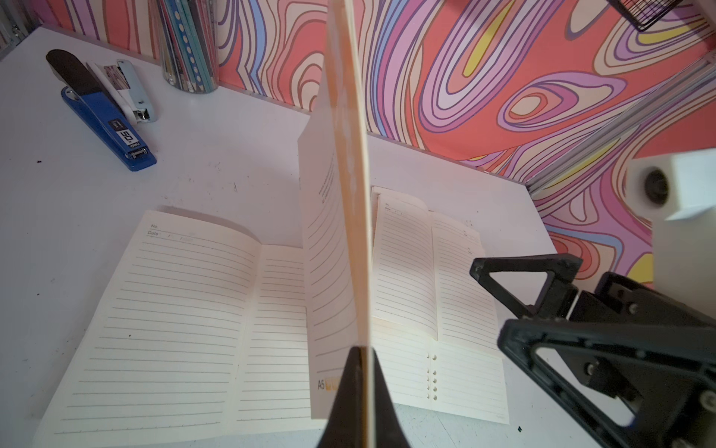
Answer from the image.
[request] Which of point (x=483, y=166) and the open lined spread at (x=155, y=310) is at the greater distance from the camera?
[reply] point (x=483, y=166)
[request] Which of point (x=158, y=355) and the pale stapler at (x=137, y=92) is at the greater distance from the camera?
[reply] the pale stapler at (x=137, y=92)
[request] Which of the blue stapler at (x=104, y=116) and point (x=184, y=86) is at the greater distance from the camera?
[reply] point (x=184, y=86)
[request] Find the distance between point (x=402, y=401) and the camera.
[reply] around 33.1 centimeters
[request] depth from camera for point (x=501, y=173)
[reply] around 78.4 centimeters
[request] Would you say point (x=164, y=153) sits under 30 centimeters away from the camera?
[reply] nope
